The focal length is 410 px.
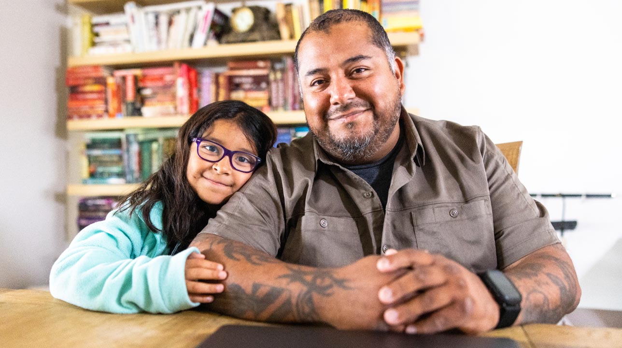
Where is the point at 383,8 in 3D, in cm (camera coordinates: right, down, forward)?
(41, -93, 230)

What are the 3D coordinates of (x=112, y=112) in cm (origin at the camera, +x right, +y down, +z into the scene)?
(-129, -40, 265)

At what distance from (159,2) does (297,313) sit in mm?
2703

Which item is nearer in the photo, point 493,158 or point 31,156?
point 493,158

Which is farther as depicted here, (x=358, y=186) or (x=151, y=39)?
(x=151, y=39)

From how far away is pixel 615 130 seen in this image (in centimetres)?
241

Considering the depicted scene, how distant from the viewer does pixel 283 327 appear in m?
0.66

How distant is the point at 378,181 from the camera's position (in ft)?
4.07

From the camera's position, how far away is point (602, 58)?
242cm

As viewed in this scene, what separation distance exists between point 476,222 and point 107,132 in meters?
2.44

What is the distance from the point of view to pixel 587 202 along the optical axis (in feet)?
7.96

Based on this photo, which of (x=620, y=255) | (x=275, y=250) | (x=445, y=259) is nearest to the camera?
(x=445, y=259)

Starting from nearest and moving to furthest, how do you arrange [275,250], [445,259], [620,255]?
[445,259] → [275,250] → [620,255]

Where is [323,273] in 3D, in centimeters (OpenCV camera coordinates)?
(2, 19, 76)

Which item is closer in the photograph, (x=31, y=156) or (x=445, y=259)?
(x=445, y=259)

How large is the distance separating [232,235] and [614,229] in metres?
2.43

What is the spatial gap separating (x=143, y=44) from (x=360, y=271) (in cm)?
242

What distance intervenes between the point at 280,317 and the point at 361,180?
20.6 inches

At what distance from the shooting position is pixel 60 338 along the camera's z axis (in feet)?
2.15

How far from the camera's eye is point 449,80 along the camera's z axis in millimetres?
2590

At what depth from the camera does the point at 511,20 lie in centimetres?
251

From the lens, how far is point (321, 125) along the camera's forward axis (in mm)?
1250

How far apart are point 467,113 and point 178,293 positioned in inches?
89.6
